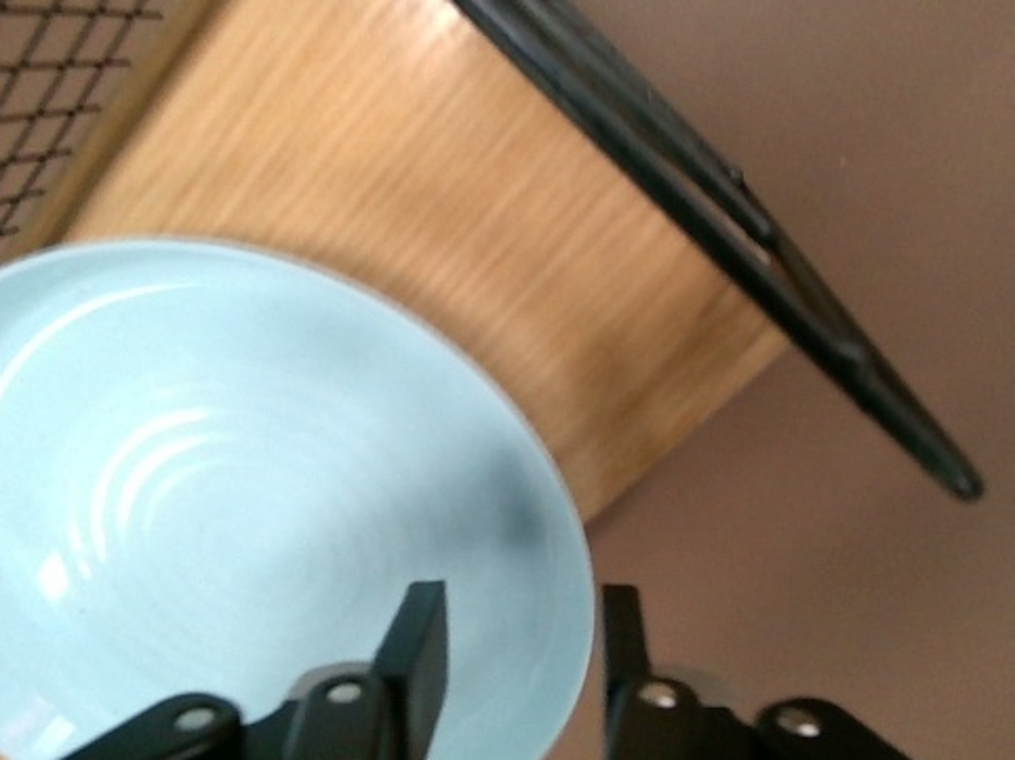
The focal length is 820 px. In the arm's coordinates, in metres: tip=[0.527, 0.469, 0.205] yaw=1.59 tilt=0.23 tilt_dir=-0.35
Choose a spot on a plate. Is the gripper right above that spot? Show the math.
Plate: pixel (190, 457)
Going straight down, the gripper lands at: (549, 534)
Offset right in the image ≈ -0.092 m
Offset up in the image ≈ 0.016 m
Image right, in the arm's axes = (cos(yaw), sin(yaw)) = (cos(1.59), sin(1.59)) = (-0.019, 1.000)
Image up, in the arm's axes = (-sin(yaw), cos(yaw)) = (-1.000, -0.019)
Move = offset right * image right + offset up * image up = -0.092 * (-0.019, 1.000) + 0.016 * (-1.000, -0.019) = (-0.014, -0.092) m
Goal = tip + move = (0.527, 0.469) + (-0.014, -0.092) = (0.513, 0.377) m
Length of the move = sqrt((-0.014)^2 + (-0.092)^2) = 0.093 m
Lined up (within 0.02 m)? 0.093 >= 0.02, so no
